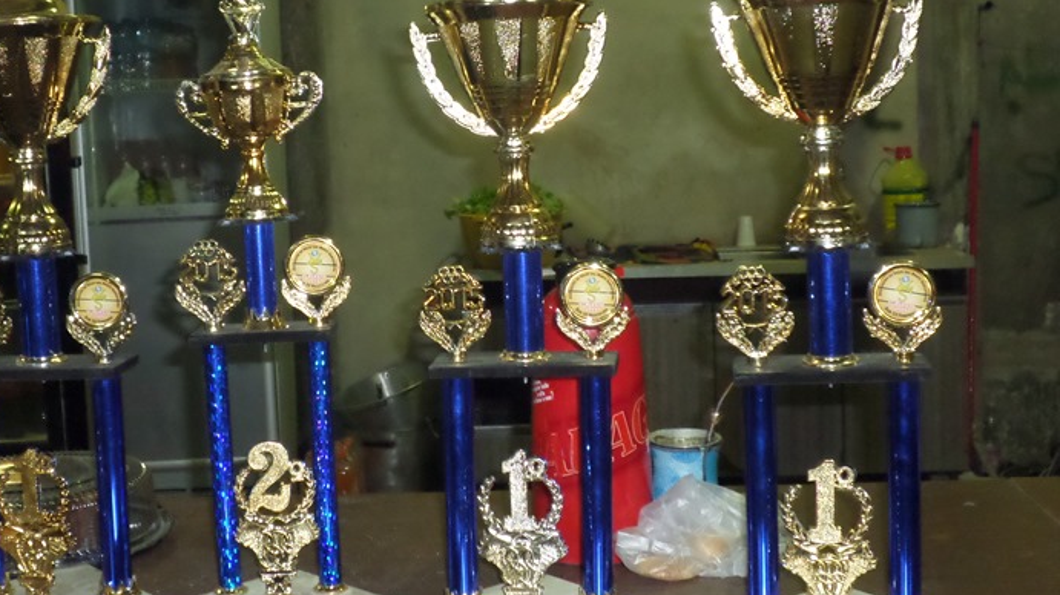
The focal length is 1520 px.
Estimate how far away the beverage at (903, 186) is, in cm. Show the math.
Opposite edges: (894, 147), (894, 237)
Actual span ≈ 26.1 cm
Apparent span = 237 - 147 = 90 px
Depth = focal length × actual span / apparent span = 1520 × 26.1 / 90 = 440.8 cm
